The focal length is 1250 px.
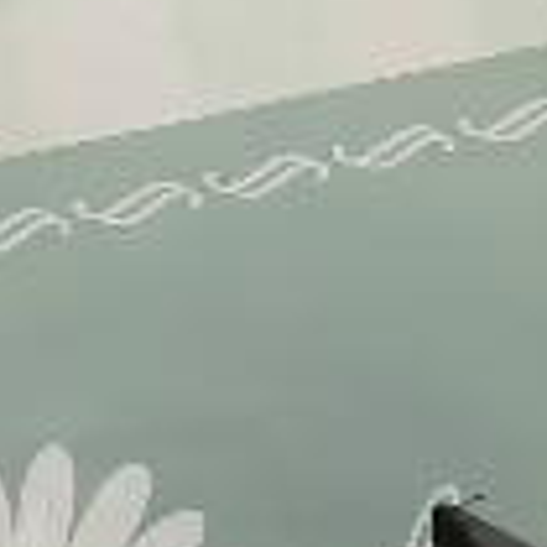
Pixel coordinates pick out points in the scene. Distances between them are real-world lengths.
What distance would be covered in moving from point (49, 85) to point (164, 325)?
6.9 cm

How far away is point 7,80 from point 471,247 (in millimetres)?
131

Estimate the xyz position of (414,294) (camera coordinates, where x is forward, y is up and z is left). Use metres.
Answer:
(0.342, -0.006, -0.038)

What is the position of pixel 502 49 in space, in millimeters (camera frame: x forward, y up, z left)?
(347, 60, -62)

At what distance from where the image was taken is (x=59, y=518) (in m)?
0.32

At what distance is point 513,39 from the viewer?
34.7 centimetres

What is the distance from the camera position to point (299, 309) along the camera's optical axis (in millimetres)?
337

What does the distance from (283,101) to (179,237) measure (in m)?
0.05

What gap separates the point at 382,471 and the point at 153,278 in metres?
0.08

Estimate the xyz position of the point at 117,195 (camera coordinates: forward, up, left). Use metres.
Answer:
(0.329, 0.021, 0.041)

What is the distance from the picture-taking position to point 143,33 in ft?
1.09

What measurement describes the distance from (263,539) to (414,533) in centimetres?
4.2

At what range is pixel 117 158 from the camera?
330 mm

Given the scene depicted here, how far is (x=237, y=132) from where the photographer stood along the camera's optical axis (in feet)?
1.10

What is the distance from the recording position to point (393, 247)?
13.43 inches

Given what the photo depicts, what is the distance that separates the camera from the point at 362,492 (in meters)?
0.34

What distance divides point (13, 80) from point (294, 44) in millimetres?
75

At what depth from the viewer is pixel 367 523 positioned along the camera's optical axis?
0.34 m
